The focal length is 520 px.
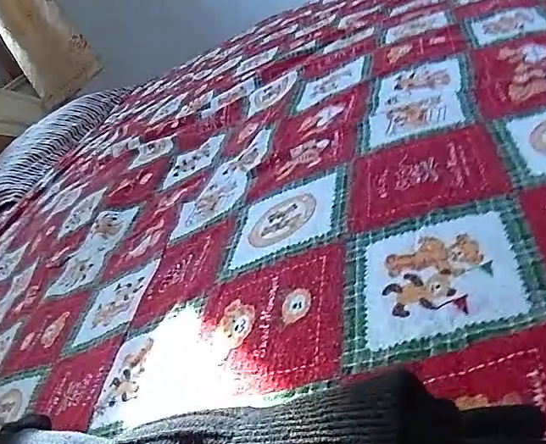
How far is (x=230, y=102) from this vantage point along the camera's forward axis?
0.758 meters

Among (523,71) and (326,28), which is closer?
(523,71)

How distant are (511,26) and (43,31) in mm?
1856

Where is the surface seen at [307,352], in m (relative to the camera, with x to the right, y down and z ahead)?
(0.015, 0.059, 0.234)

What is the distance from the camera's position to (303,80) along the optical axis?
617 millimetres

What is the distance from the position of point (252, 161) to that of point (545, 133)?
28.0cm

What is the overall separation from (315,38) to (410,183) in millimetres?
605

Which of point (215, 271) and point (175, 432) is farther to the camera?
point (215, 271)

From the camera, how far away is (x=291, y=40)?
3.016 ft

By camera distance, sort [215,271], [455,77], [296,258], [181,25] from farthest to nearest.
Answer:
[181,25] → [455,77] → [215,271] → [296,258]

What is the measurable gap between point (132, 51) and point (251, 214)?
2.363 meters

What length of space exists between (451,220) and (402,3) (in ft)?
2.048

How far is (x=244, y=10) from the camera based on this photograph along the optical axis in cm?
229.8

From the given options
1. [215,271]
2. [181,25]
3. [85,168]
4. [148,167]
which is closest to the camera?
[215,271]

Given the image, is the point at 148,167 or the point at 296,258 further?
the point at 148,167

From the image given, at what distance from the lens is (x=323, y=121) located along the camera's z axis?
1.537ft

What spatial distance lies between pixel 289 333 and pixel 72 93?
191.0cm

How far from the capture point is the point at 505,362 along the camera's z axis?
17.1 centimetres

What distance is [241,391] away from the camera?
237 millimetres

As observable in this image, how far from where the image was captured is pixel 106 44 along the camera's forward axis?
8.074 ft

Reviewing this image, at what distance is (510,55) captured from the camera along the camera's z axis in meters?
0.405

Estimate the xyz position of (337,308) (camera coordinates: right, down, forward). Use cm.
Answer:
(3.1, 4.1, 24.7)

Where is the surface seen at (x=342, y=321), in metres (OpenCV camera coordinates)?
(0.032, 0.046, 0.238)
